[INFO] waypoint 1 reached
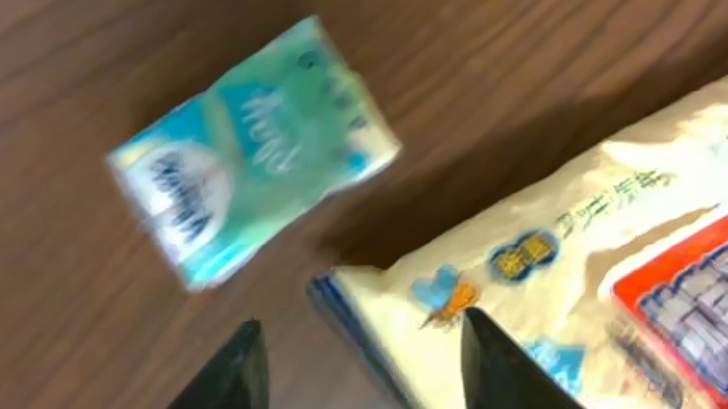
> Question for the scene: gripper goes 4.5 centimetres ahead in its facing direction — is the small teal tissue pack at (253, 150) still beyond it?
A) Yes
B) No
A
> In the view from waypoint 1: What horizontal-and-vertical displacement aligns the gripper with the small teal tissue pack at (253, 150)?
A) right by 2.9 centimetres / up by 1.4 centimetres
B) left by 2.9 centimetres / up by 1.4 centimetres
B
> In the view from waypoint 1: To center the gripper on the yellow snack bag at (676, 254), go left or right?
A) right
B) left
A
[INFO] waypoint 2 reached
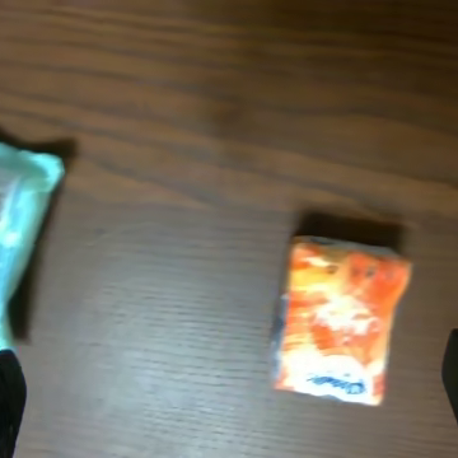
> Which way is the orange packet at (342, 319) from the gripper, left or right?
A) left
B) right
B
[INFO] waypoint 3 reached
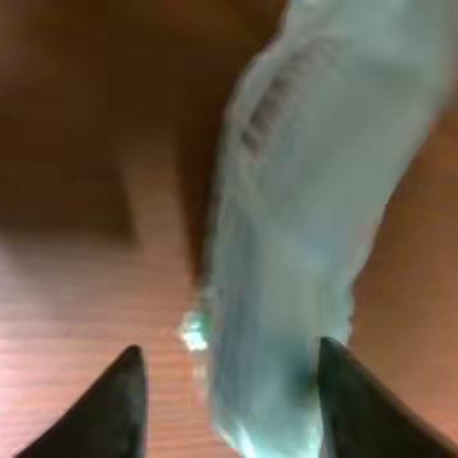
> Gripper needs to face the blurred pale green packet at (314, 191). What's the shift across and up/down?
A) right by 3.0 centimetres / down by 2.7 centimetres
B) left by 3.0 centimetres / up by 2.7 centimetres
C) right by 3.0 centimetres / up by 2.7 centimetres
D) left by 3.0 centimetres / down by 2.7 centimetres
C
